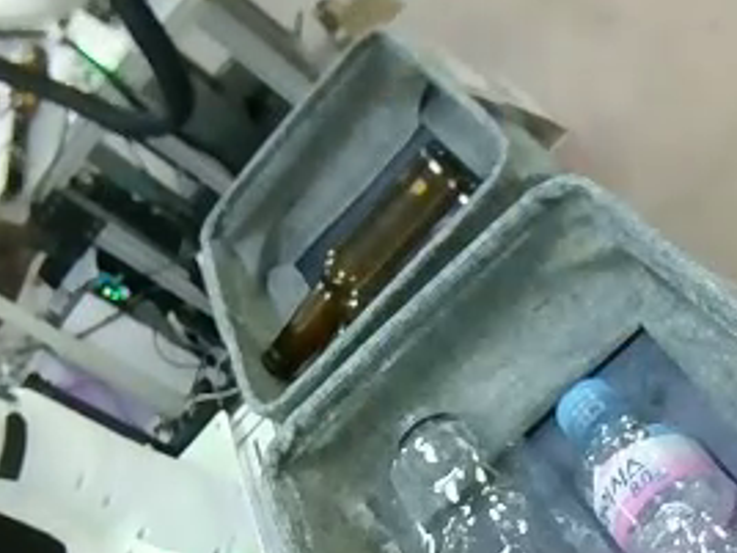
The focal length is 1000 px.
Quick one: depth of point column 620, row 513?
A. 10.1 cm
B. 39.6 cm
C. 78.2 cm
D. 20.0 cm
B.
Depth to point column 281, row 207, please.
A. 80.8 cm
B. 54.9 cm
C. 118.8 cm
A.
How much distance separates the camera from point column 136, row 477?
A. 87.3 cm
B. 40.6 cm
A.
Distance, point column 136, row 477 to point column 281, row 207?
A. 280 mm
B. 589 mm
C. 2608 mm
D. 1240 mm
A.
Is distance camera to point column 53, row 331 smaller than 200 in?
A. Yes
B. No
A.
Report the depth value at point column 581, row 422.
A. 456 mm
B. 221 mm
A.
